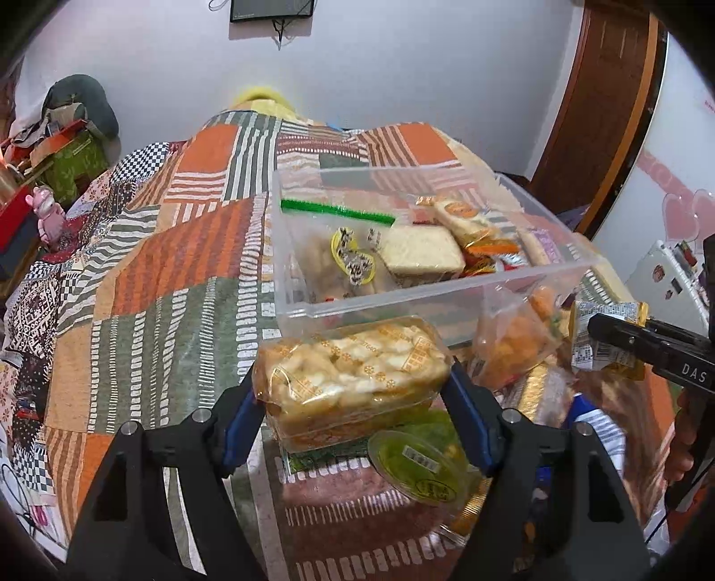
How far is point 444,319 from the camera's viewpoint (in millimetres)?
155

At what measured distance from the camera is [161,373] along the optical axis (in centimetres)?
16.2

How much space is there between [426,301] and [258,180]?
0.443 meters

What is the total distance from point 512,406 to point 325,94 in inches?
61.75

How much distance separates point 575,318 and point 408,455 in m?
0.162

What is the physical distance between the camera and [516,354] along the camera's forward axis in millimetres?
142

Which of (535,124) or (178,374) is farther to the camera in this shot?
(535,124)

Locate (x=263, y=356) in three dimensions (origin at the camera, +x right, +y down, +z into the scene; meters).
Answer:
(-0.034, 0.024, 0.092)

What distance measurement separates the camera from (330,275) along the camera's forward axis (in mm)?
155

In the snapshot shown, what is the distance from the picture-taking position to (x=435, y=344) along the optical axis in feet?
0.357

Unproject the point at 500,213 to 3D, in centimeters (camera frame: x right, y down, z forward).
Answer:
(20.1, -10.7, 34.3)

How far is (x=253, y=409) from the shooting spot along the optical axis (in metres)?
0.082

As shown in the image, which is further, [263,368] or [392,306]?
[392,306]

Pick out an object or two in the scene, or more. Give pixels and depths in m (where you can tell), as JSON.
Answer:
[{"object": "clear plastic bin", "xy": [313, 309]}, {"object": "packet", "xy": [599, 353]}, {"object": "orange bag", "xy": [514, 349], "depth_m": 0.141}, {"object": "green jelly cup", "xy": [420, 465], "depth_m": 0.105}]

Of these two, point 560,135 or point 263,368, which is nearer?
point 263,368

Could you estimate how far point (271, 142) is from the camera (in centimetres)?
50.8

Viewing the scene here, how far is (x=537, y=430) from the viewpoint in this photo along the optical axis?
62 mm

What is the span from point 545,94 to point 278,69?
1909 millimetres
